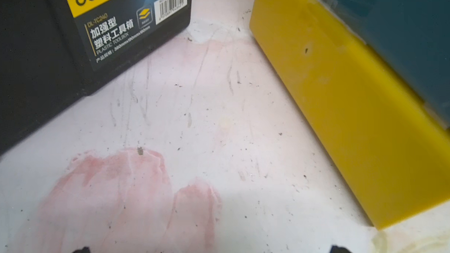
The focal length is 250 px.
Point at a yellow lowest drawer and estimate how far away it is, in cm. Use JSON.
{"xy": [405, 164], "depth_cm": 12.9}
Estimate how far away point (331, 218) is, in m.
0.16
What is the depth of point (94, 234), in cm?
14.6
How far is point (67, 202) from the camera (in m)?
0.15
